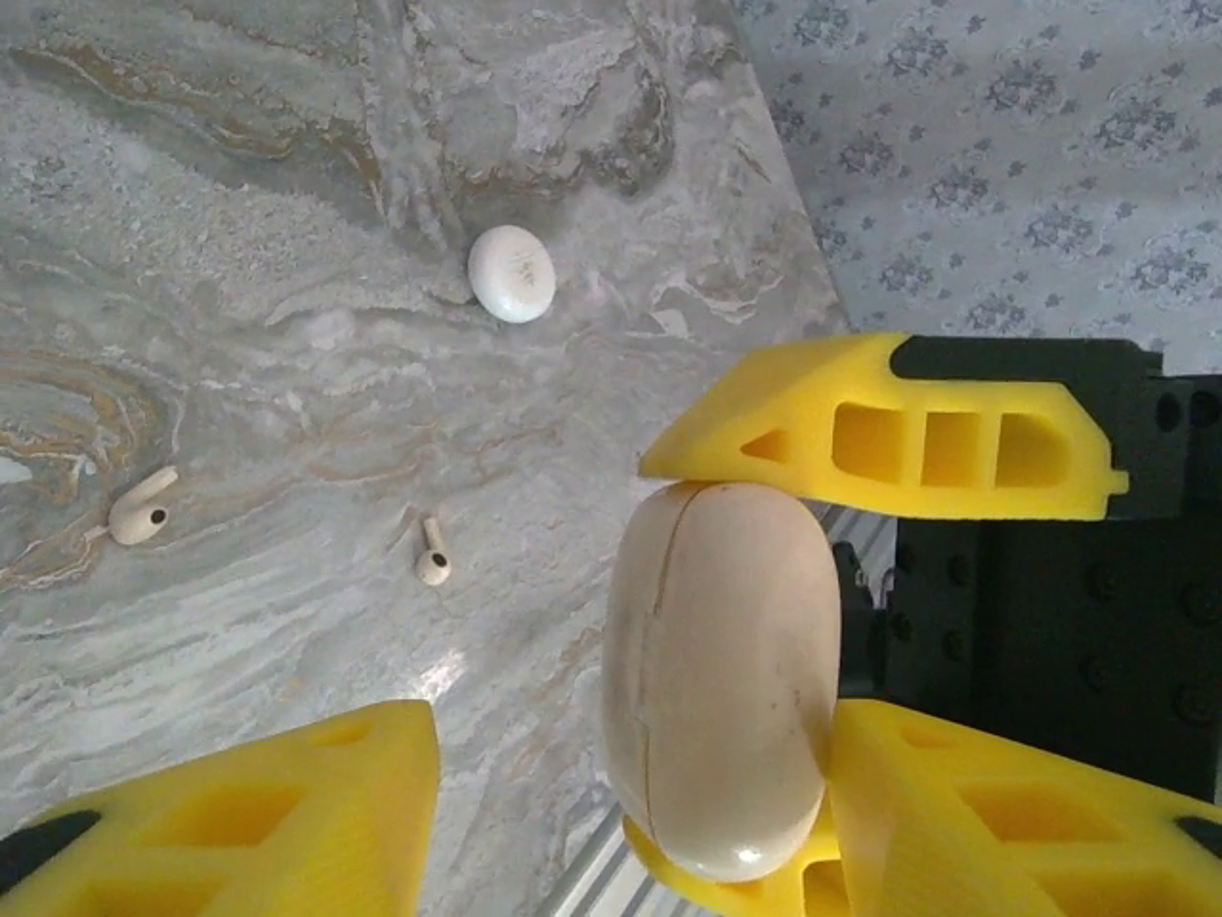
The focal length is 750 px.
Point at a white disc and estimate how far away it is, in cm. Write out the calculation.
Location: (510, 268)
Edge pixels: (511, 226), (511, 321)
Size in the image = 321 − 226 = 95 px
Physical size ≈ 4.8 cm
Distance from the camera = focal length × physical size ÷ size in the image = 750 × 4.8 ÷ 95 = 37.9 cm
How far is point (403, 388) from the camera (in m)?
0.347
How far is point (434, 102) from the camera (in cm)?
37.8
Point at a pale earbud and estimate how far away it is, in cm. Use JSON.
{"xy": [134, 520], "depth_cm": 25.3}
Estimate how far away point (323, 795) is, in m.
0.067
